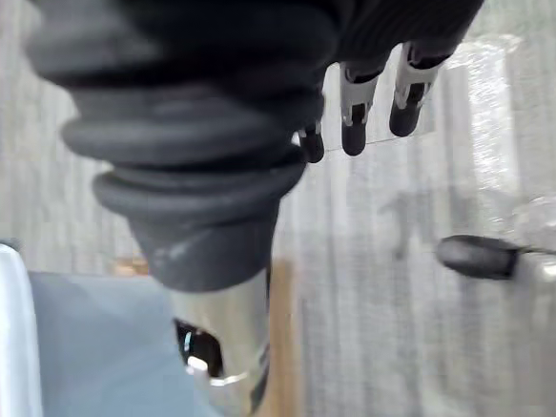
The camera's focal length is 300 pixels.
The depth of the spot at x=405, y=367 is 53.3 centimetres.
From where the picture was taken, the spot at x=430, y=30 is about 8.3 centimetres away.
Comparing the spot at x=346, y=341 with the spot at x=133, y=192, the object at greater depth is the spot at x=346, y=341.
